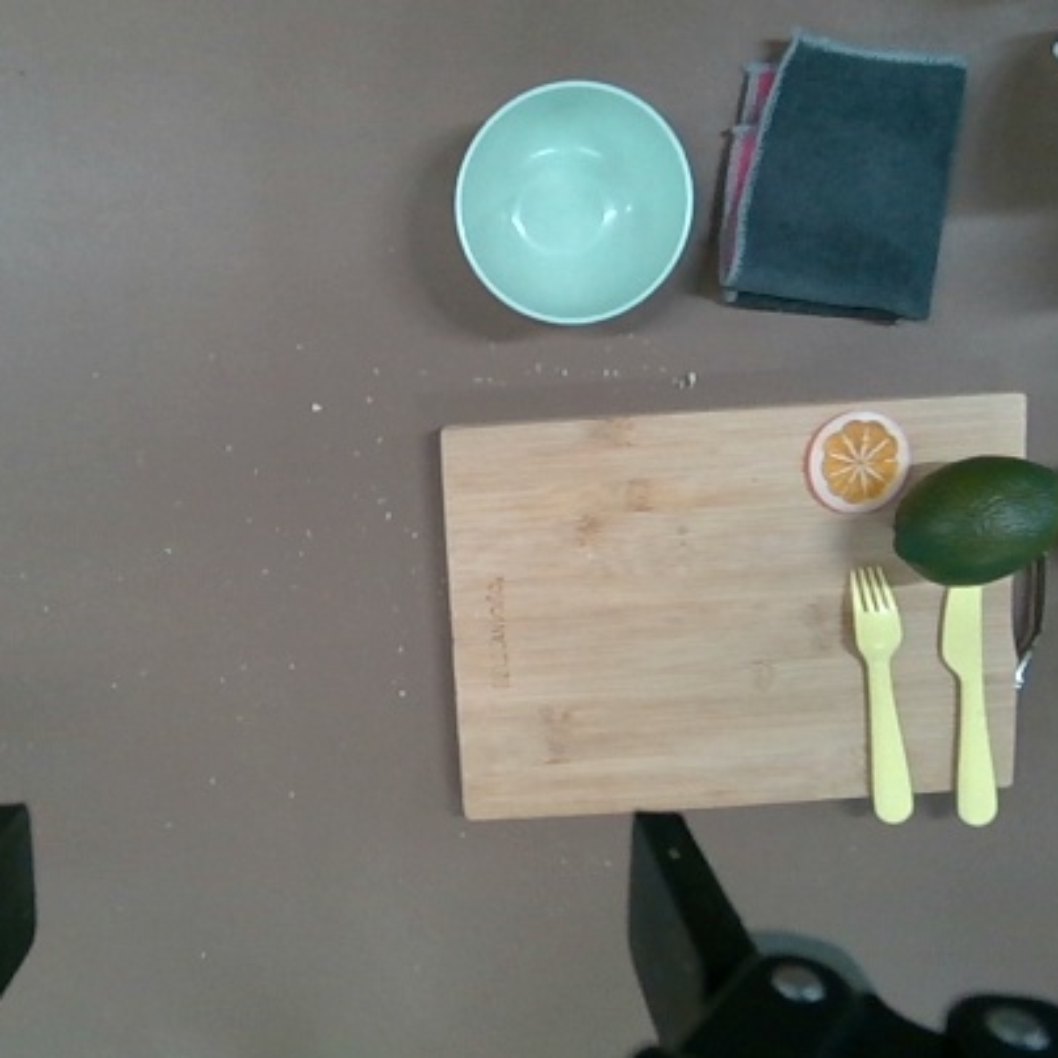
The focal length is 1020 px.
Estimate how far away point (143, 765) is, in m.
0.62
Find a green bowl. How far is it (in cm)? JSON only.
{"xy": [573, 192], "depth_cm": 55.0}
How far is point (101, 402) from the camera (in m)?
0.59
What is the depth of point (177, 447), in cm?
59.0
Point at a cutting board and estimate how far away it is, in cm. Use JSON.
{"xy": [655, 657], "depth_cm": 58.9}
